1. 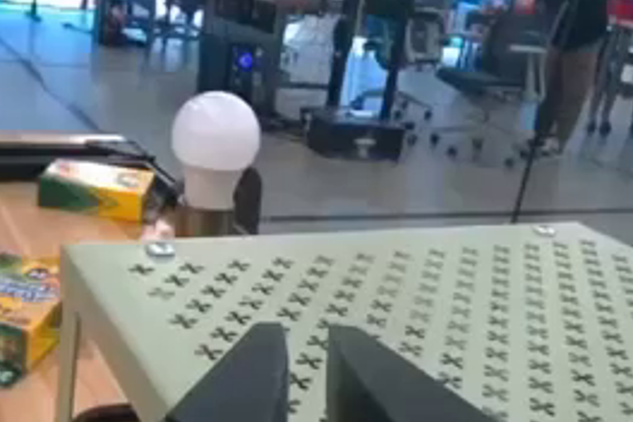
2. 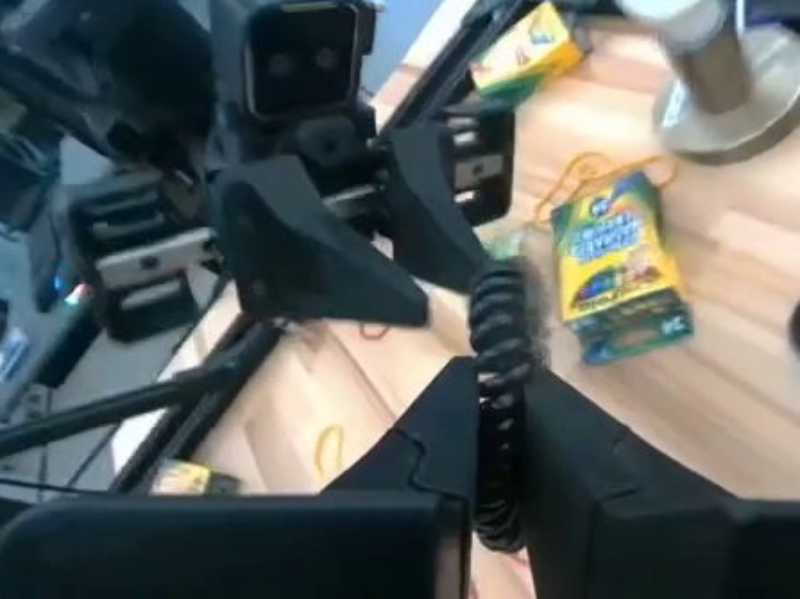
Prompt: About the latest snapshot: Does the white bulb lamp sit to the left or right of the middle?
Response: right

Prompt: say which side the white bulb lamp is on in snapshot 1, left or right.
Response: left

